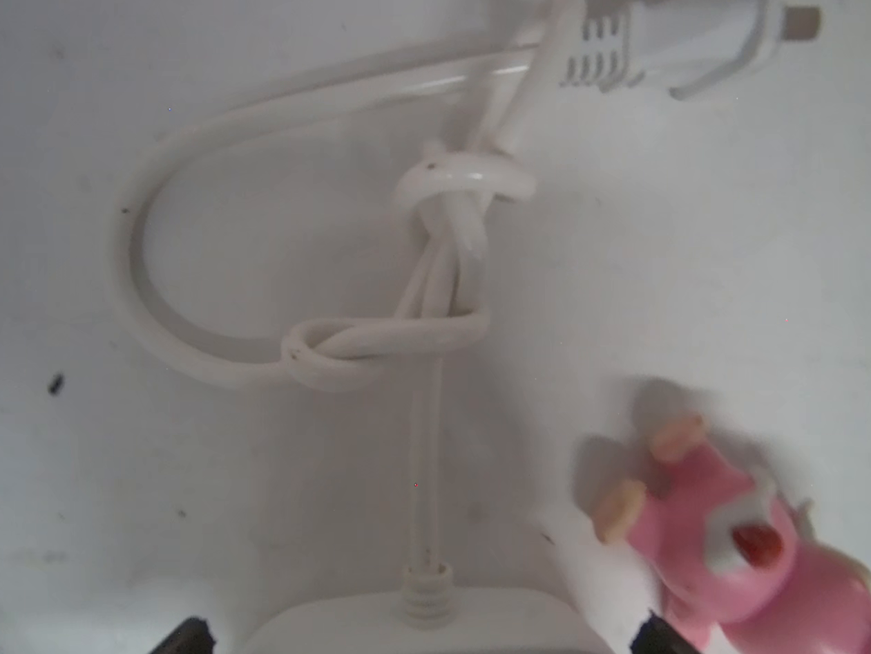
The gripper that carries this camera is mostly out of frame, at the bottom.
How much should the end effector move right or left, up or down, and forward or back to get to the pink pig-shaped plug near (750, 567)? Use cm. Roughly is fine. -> The displacement from the fingertips to the pink pig-shaped plug near (750, 567) in the end-effector frame is 7cm right, 1cm up and 1cm forward.
